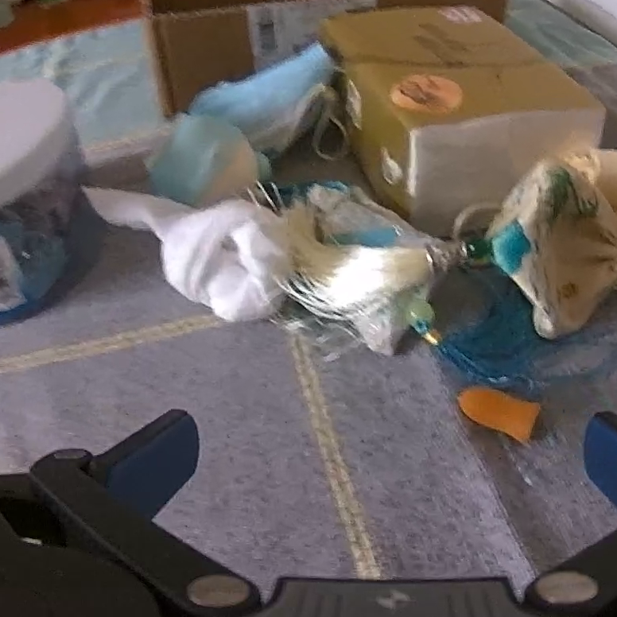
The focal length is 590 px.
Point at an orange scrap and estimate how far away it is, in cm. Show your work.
Pixel: (498, 414)
Edges: (457, 396), (537, 425)
Size in the image = √((537 − 457)² + (425 − 396)²) = 85 px
True size ≈ 2.9 cm
Distance from the camera = focal length × true size / size in the image = 590 × 2.9 / 85 = 20.1 cm
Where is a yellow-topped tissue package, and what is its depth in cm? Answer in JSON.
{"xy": [463, 99], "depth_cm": 23.4}
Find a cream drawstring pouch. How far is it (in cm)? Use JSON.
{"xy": [567, 250], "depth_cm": 21.4}
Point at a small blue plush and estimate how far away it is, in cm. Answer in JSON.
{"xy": [200, 160], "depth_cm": 23.4}
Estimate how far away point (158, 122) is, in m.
0.331
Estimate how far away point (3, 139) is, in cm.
19.6
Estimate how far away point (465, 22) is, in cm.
29.7
